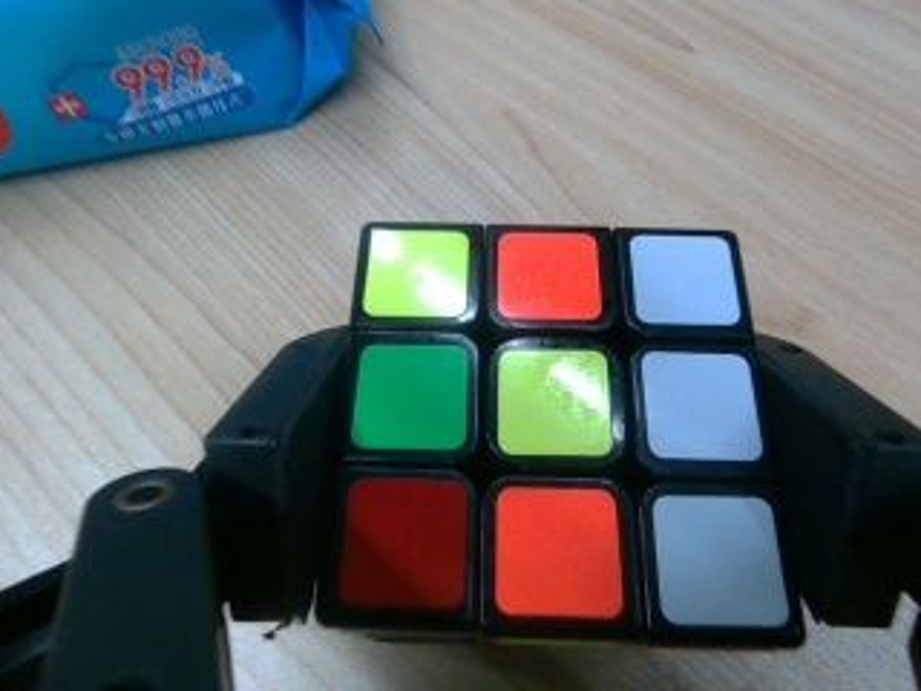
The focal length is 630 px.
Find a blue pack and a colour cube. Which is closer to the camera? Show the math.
Blue pack: at (18, 84), depth ≈ 13.9 cm
Colour cube: at (562, 511), depth ≈ 6.9 cm
Depths: 6.9 < 13.9
Closer: colour cube
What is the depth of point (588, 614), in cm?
6.4
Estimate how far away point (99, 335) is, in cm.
14.7
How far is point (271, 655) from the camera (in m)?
0.118
